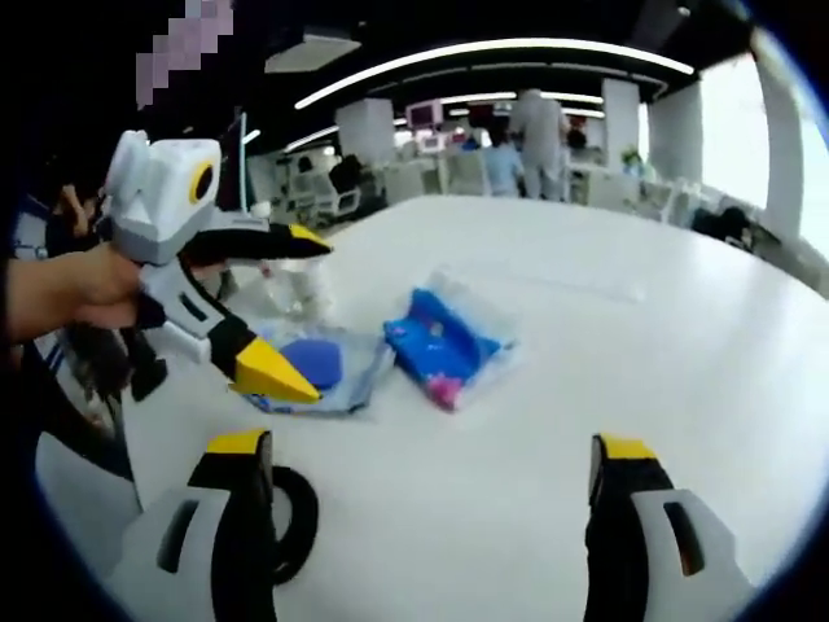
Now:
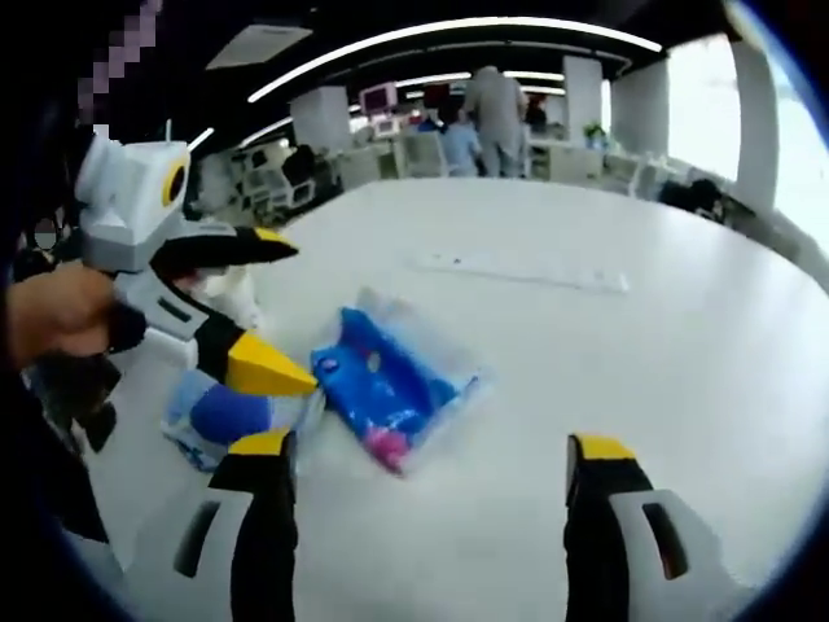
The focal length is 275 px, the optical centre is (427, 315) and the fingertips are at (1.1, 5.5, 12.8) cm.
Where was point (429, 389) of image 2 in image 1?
[479, 347]
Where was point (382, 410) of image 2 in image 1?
[439, 364]
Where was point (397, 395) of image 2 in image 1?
[452, 353]
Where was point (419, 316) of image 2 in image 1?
[475, 294]
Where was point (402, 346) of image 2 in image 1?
[461, 316]
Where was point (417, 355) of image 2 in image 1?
[473, 322]
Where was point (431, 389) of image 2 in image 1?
[481, 346]
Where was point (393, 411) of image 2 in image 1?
[448, 365]
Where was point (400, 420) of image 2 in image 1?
[455, 370]
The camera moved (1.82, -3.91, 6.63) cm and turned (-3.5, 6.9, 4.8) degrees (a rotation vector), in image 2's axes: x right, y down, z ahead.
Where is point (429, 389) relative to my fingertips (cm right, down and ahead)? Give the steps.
In image 1: (479, 347)
Lens distortion: small
Without the rotation = (479, 347) rotated by (3.5, -6.9, -4.8) degrees = (447, 327)
Disparity in y = 327 - 389 = -62 px
Pixels from centre = 327 - 315 = 12 px
Depth = (focal length · move down - pixels from centre · move ahead) / disparity = (275 · (-3.91) - 12 · 6.63) / (-62) = (-1075.25 - 79.56) / (-62) = -1154.81 / (-62) = 18.6 cm
Right of the camera = (x - centre x) · depth / focal length = (429 - 427) · 18.6 / 275 = 0.1 cm
Down from the camera = (y - centre y) · depth / focal length = (389 - 315) · 18.6 / 275 = 5.0 cm
From the fingertips = (right, down, depth) - fingertips = (0.1, 5.0, 18.6) - (1.1, 5.5, 12.8) = (-1.0, -0.5, 5.8) cm
Between the fingers? no
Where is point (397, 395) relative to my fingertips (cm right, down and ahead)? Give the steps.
In image 1: (452, 353)
Lens distortion: small
Without the rotation = (452, 353) rotated by (3.5, -6.9, -4.8) degrees = (421, 335)
Disparity in y = 335 - 395 = -60 px
Pixels from centre = 335 - 315 = 20 px
Depth = (focal length · move down - pixels from centre · move ahead) / disparity = (275 · (-3.91) - 20 · 6.63) / (-60) = (-1075.25 - 132.6) / (-60) = -1207.85 / (-60) = 20.1 cm
Right of the camera ≈ -2.3 cm
Down from the camera ≈ 6.1 cm
From the fingertips = (right, down, depth) - fingertips = (-2.3, 6.1, 20.1) - (1.1, 5.5, 12.8) = (-3.4, 0.6, 7.3) cm
Between the fingers? no
